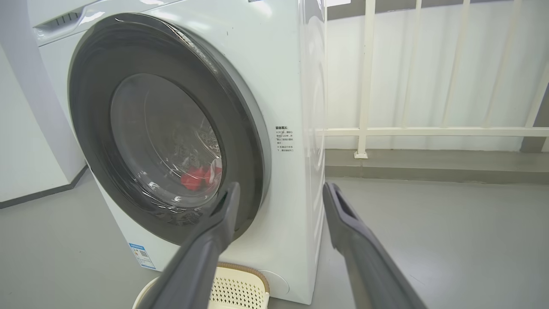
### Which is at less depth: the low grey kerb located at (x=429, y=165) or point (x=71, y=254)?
point (x=71, y=254)

